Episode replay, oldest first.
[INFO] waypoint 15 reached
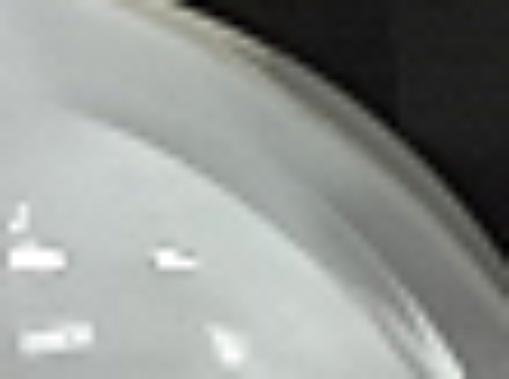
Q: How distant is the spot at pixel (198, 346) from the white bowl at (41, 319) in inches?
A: approximately 1.3 inches
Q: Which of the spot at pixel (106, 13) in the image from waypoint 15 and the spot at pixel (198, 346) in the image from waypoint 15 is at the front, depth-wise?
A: the spot at pixel (106, 13) in the image from waypoint 15
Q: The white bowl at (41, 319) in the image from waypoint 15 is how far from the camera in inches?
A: approximately 6.9 inches
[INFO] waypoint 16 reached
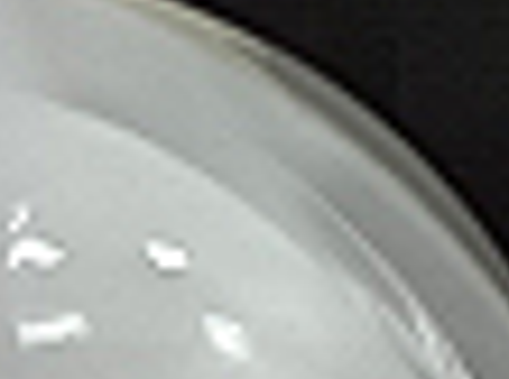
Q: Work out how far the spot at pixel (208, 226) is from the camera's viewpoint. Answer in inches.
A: approximately 6.7 inches
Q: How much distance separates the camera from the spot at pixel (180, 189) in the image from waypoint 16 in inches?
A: approximately 6.6 inches
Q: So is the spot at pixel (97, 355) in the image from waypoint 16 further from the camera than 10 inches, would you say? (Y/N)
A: N
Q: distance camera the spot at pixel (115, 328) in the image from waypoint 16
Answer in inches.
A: approximately 7.2 inches
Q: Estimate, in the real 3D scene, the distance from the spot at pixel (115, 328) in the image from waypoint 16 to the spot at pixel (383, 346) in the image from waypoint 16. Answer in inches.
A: approximately 2.3 inches
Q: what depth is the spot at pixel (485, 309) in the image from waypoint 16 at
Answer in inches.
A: approximately 5.6 inches
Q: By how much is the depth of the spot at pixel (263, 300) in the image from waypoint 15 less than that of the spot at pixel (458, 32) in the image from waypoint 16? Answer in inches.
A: 9.9 inches
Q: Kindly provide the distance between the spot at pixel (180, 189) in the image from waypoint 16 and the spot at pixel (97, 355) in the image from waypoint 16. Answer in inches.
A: approximately 1.7 inches
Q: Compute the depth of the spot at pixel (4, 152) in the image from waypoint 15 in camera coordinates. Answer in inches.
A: approximately 6.4 inches
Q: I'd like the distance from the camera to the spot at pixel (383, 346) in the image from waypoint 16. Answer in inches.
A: approximately 6.4 inches
